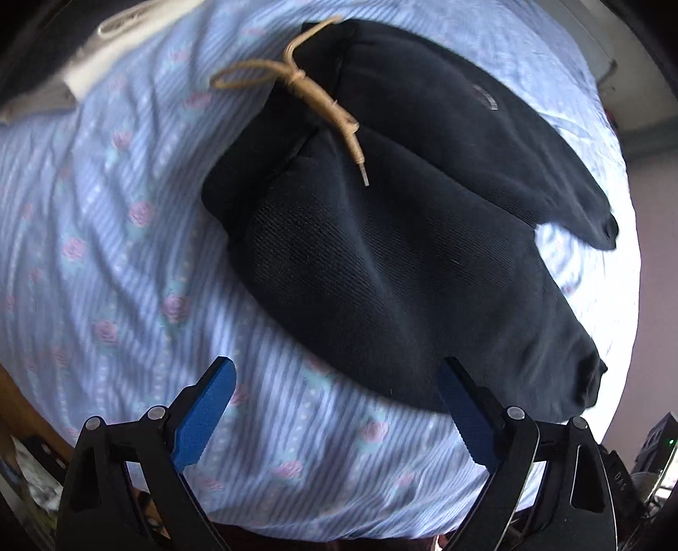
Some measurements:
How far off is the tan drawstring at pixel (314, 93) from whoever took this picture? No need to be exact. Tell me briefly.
From the lens, the tan drawstring at pixel (314, 93) is about 11 cm away.
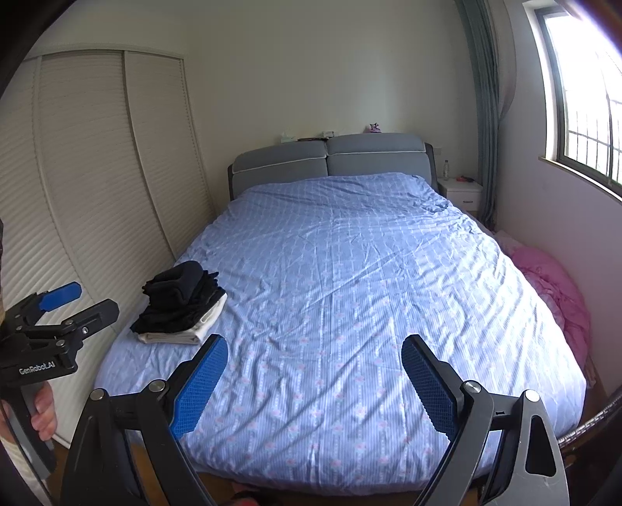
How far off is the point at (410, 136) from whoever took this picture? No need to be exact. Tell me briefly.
From the lens, the point at (410, 136) is about 183 cm away.
